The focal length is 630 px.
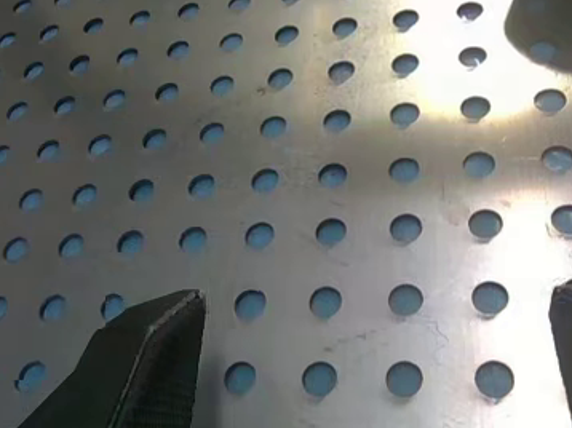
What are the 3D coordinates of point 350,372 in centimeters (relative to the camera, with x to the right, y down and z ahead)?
(1.3, 3.1, 11.9)

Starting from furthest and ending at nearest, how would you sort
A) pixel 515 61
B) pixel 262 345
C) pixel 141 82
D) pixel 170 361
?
pixel 141 82, pixel 515 61, pixel 262 345, pixel 170 361

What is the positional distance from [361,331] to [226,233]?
41 mm

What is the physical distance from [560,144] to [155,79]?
10.9 cm

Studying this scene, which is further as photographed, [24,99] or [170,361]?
[24,99]

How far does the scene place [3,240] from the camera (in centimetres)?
16.4

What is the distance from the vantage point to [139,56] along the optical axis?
18.9 cm

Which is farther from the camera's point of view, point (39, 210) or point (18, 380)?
point (39, 210)

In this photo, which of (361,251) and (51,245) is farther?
(51,245)

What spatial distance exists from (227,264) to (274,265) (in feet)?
0.036

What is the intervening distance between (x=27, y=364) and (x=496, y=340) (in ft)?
0.332

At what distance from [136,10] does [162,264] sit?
9.5 cm

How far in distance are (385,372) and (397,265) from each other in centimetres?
2.3

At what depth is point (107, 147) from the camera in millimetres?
172

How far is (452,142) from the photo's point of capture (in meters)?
0.141

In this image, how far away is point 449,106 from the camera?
0.147 metres

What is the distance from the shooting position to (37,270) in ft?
0.510

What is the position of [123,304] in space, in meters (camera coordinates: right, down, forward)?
(-0.037, 0.021, 0.144)

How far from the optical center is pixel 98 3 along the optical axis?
209 mm

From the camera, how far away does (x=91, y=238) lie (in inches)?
6.12

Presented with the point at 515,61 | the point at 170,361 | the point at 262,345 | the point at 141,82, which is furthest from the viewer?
the point at 141,82

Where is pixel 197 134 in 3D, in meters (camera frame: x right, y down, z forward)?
(-0.023, -0.020, 0.164)

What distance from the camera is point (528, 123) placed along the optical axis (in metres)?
0.139
